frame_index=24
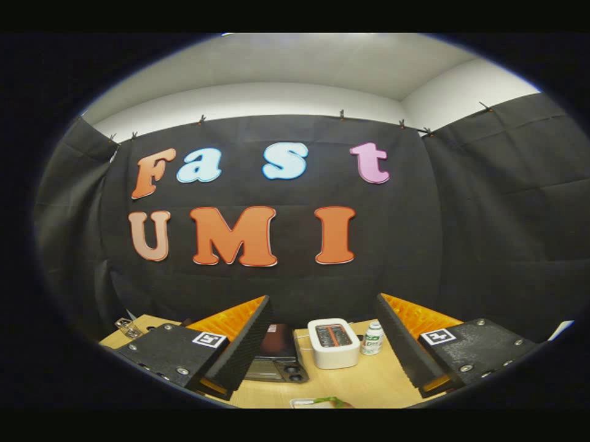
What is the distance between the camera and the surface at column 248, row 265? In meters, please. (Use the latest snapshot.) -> Its depth is about 0.696 m.
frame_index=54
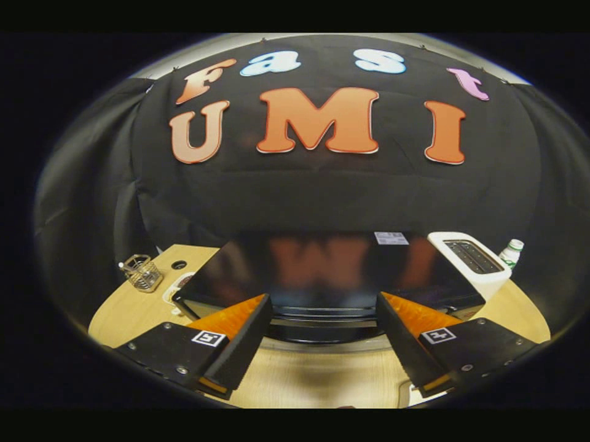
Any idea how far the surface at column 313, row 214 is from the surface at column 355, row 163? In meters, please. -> My estimate is 0.244 m.
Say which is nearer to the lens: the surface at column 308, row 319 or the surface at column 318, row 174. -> Should be the surface at column 308, row 319.
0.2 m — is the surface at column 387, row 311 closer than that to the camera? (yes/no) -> yes
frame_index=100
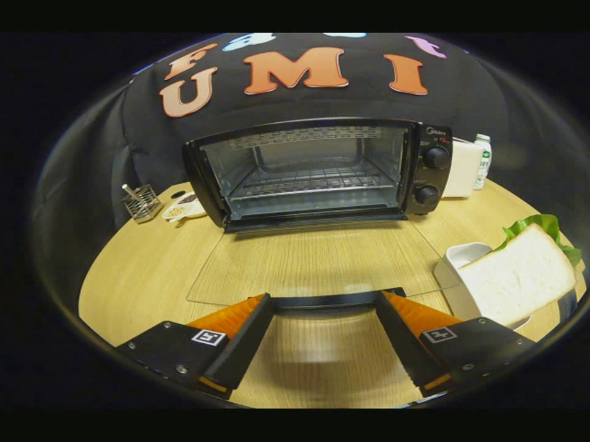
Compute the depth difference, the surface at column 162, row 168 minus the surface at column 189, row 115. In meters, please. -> 0.171 m behind.
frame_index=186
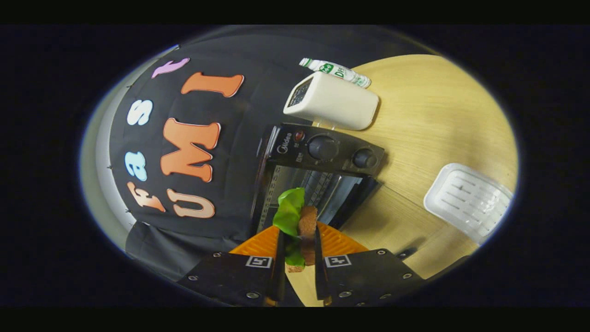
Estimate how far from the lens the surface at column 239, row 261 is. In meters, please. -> Depth: 0.067 m.
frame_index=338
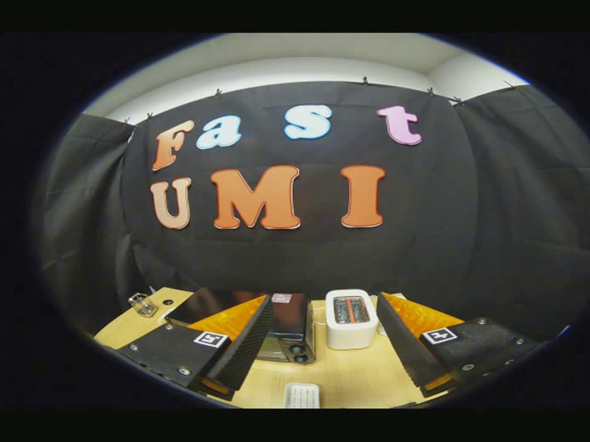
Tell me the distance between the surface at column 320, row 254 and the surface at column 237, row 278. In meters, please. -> It comes to 0.395 m.
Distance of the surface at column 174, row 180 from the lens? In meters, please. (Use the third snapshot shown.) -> Looks like 0.796 m.
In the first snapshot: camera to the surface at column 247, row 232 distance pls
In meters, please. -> Its depth is about 0.699 m.
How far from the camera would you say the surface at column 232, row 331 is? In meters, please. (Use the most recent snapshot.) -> Around 0.082 m.
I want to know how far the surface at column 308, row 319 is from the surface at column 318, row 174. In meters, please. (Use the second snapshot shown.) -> 0.505 m or so.
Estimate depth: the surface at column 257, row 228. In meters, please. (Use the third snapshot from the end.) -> About 0.329 m from the camera.
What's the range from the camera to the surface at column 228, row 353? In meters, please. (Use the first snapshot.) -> Looks like 0.059 m.
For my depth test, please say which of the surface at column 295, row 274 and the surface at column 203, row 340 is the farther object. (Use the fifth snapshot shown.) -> The surface at column 295, row 274 is the more distant one.
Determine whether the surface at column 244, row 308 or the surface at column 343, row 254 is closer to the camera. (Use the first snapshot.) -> The surface at column 244, row 308.
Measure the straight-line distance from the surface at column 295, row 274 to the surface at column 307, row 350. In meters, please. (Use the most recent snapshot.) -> Somewhere around 0.431 m.
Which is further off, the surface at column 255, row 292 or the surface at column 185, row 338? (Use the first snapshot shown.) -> The surface at column 255, row 292, by depth.
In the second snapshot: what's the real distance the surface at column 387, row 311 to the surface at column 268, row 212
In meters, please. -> Around 0.594 m, point to point.
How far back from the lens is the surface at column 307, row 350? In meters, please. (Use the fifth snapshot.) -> It's 0.290 m away.
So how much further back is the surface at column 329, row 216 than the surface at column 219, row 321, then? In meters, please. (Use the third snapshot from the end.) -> Around 0.221 m, I think.
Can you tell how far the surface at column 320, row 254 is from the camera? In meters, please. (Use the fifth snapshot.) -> The camera is 0.691 m from the surface at column 320, row 254.
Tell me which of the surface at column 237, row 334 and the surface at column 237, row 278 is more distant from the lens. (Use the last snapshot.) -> The surface at column 237, row 278 is deeper.
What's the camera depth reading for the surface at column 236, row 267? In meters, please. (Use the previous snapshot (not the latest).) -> Estimated at 0.059 m.
